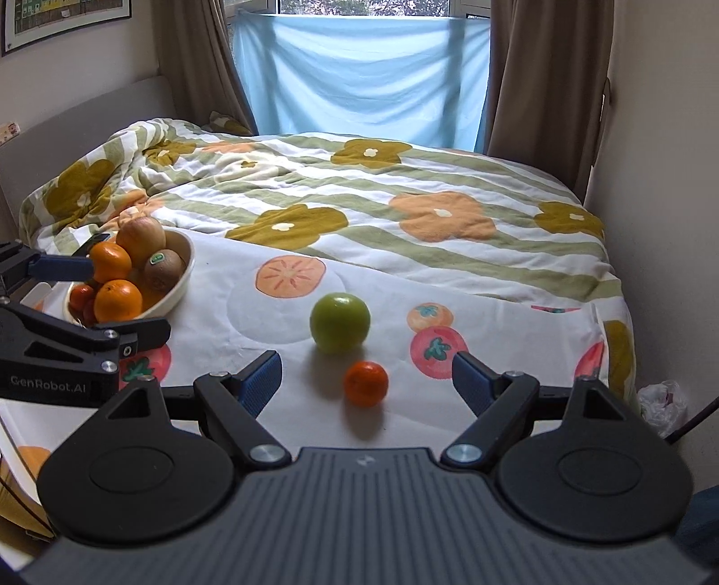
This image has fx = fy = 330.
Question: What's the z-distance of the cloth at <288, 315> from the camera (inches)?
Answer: 13 in.

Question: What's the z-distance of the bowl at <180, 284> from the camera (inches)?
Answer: 13 in.

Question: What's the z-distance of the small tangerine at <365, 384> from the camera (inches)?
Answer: 10 in.

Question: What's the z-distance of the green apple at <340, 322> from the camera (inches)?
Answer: 11 in.

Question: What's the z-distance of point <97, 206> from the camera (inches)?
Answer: 33 in.

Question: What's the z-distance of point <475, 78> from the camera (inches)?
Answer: 50 in.

